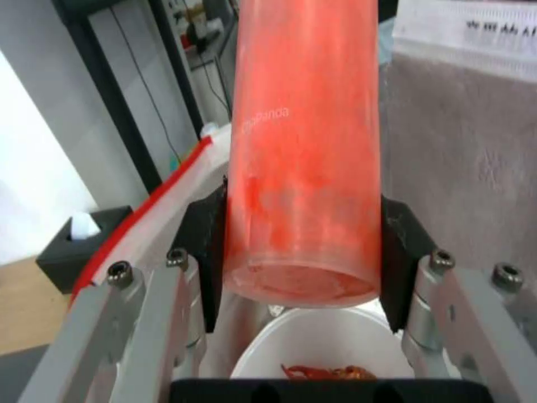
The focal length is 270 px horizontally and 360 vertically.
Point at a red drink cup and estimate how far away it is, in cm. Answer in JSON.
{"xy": [305, 168], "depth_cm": 9.0}
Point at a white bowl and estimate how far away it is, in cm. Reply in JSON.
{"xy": [319, 347], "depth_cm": 36.0}
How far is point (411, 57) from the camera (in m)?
0.245
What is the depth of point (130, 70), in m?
0.994
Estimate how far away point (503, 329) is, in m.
0.059
